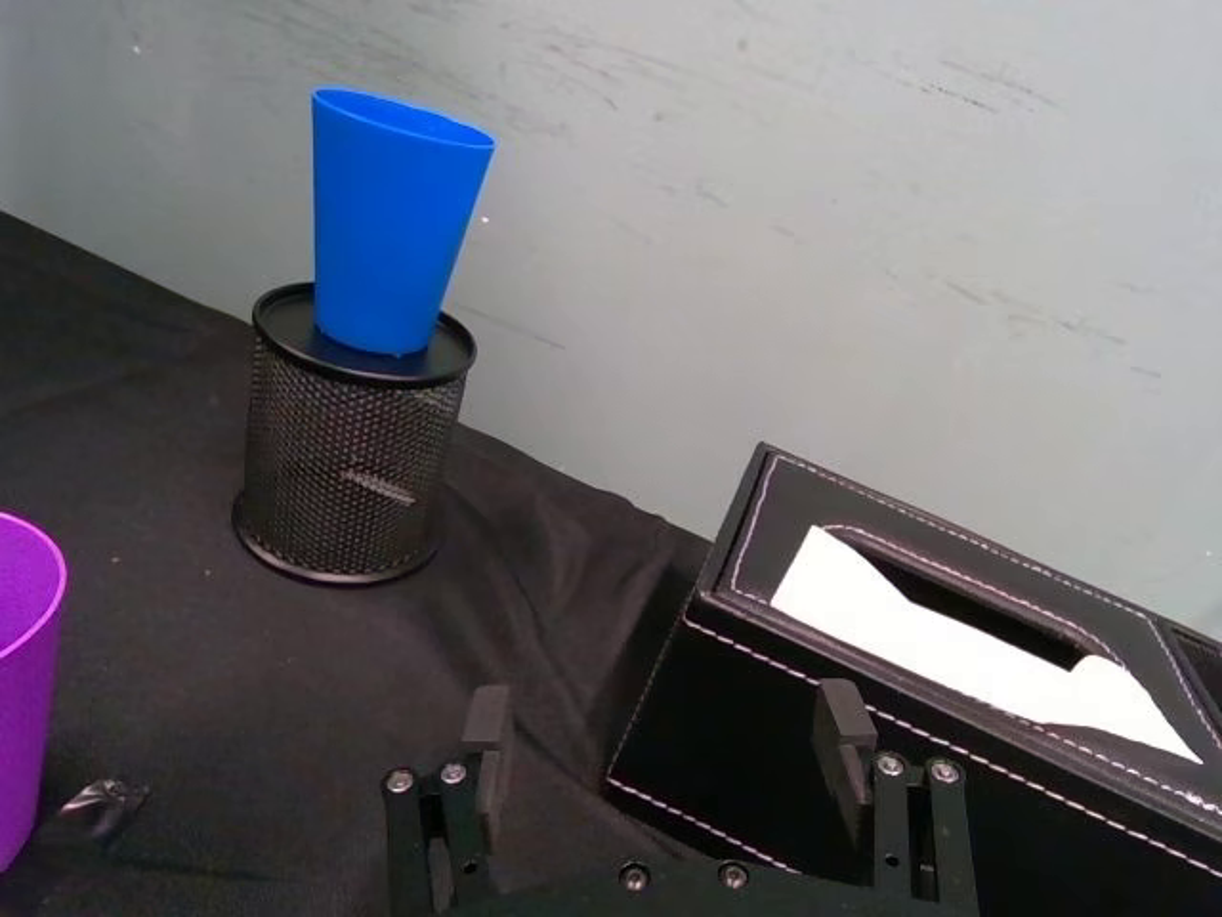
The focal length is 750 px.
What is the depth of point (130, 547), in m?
0.286
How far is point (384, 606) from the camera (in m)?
0.302
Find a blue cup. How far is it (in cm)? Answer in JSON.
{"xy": [401, 170], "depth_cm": 24.0}
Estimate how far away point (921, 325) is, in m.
0.629
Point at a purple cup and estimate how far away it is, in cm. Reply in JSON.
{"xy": [31, 562], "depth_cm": 17.6}
